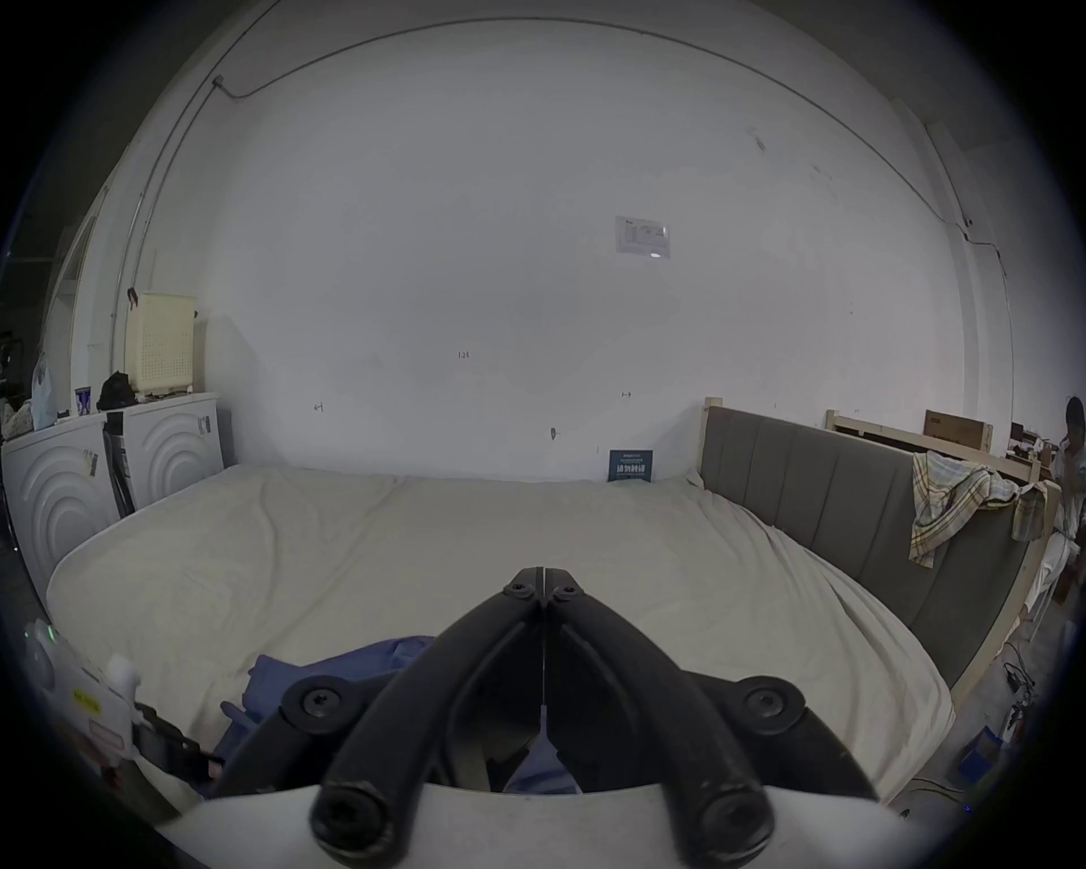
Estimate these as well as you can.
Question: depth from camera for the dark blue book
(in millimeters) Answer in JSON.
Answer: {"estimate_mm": 1229}

